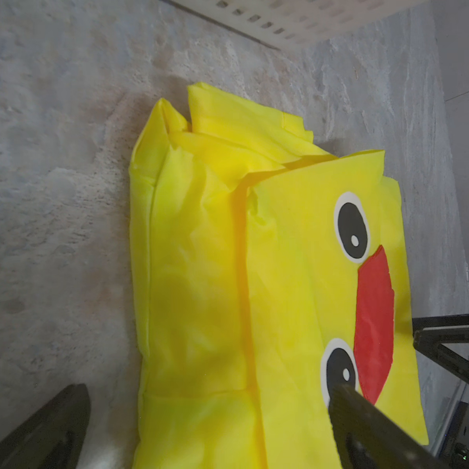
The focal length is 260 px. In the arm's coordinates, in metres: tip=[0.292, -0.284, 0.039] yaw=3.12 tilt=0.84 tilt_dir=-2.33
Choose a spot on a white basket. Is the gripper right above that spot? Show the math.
White basket: pixel (284, 23)
Where the gripper would land: (199, 383)
Offset right in the picture: about 0.050 m
Offset up in the picture: about 0.169 m
Picture right, in the arm's axes = (cos(yaw), sin(yaw)) = (cos(3.12), sin(3.12)) = (-1.000, 0.022)
Picture up, in the arm's axes = (-sin(yaw), cos(yaw)) = (-0.022, -1.000)
Move = offset right * picture right + offset up * picture up = 0.050 * (-1.000, 0.022) + 0.169 * (-0.022, -1.000) = (-0.054, -0.168) m
Goal = tip + move = (0.292, -0.284) + (-0.054, -0.168) = (0.238, -0.452) m
Length of the move = sqrt((-0.054)^2 + (-0.168)^2) = 0.176 m
Lined up (within 0.02 m)? 0.176 >= 0.02, so no
